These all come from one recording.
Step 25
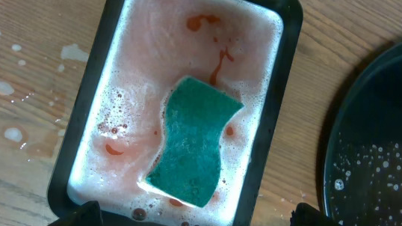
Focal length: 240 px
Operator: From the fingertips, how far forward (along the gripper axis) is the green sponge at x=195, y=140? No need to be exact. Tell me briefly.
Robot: 14 cm or so.
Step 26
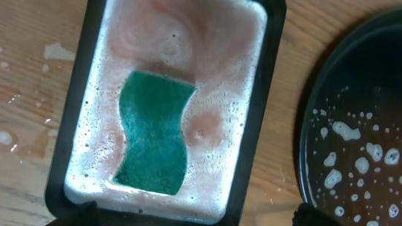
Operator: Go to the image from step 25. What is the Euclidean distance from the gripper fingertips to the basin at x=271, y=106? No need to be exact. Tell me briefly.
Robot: The fingertips are 20 cm from the basin at x=271, y=106.
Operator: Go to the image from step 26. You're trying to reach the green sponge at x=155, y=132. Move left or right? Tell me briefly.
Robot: The green sponge at x=155, y=132? left.
